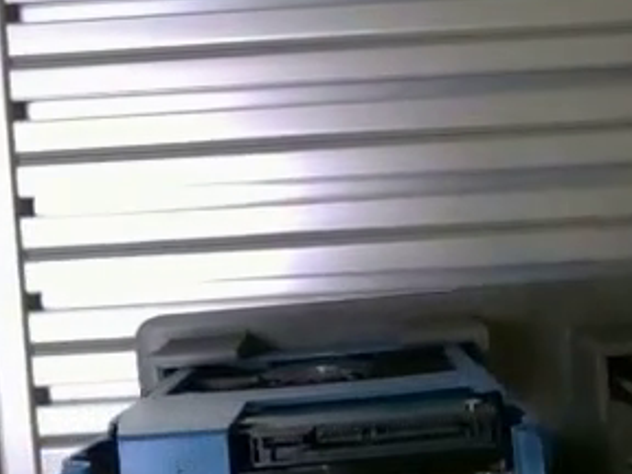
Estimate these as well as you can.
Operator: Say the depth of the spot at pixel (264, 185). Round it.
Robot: 36cm.
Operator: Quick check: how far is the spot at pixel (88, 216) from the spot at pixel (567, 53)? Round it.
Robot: 21cm.
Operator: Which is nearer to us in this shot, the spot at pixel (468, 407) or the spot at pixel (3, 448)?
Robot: The spot at pixel (468, 407).
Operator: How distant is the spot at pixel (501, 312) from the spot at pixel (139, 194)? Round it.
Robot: 16cm.
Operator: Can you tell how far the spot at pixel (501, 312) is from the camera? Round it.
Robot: 35cm.
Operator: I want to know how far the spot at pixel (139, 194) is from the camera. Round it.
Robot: 37cm.
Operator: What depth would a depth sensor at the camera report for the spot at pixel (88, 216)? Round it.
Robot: 37cm.
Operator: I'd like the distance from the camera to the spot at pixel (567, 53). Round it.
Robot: 36cm.
